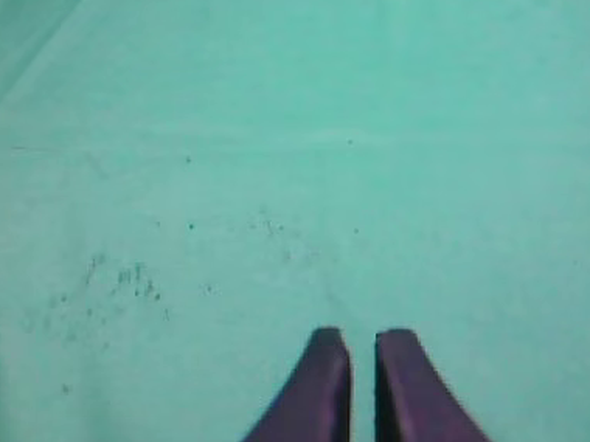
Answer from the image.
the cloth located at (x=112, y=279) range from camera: 35 cm.
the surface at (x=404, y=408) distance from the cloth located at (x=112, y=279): 27 cm.
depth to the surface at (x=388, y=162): 38 cm.
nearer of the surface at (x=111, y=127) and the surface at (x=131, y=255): The surface at (x=131, y=255).
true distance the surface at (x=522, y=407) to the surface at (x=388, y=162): 15 cm.
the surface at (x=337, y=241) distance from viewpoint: 34 cm.
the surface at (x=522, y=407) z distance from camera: 26 cm.
